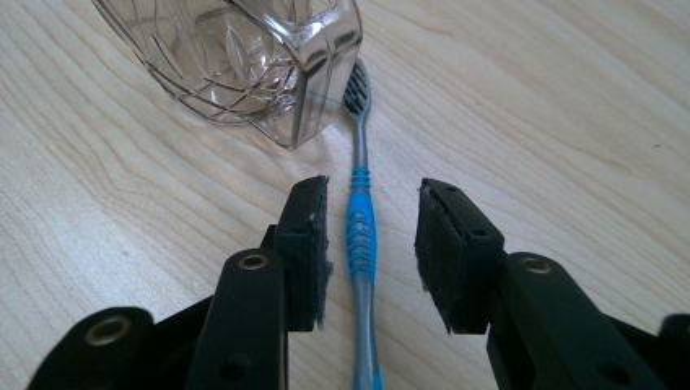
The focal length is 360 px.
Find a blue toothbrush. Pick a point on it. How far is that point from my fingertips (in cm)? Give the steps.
Where the fingertips would meet: at (372, 215), depth: about 11.2 cm
Blue toothbrush: at (360, 225), depth: about 14.8 cm
Forward = object depth - fingertip depth = 14.8 - 11.2 = 3.6 cm
Right of the fingertips: about -0.2 cm
Down from the fingertips: about 0.6 cm
Straight-line distance = sqrt(forward^2 + right^2 + down^2) = sqrt(3.6^2 + (-0.2)^2 + 0.6^2) = 3.7 cm
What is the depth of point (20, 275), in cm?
14.1
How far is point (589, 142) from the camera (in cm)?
17.9
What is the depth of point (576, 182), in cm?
17.2
